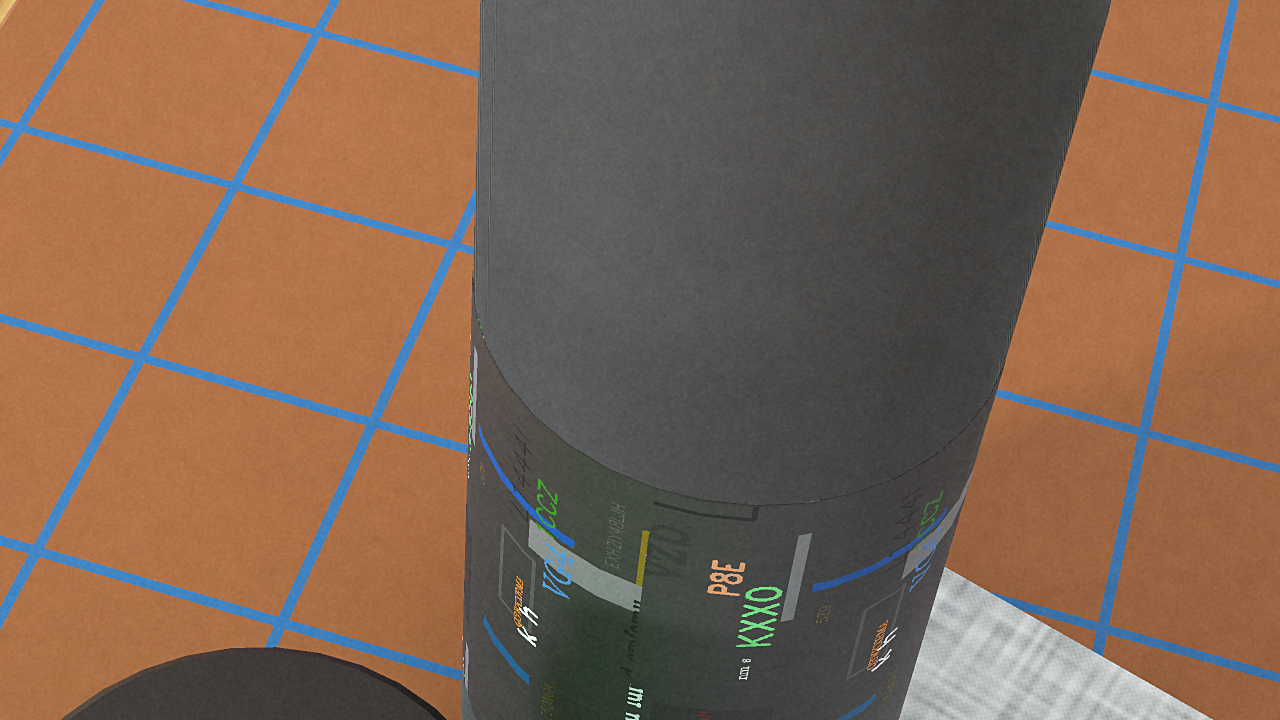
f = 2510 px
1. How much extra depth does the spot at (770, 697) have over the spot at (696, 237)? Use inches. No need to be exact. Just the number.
4
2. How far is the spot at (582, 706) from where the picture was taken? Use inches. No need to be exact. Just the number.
17
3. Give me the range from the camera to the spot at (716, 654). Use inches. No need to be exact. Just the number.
16
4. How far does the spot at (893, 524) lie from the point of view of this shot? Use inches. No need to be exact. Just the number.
16
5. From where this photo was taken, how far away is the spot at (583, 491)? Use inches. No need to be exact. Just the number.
15
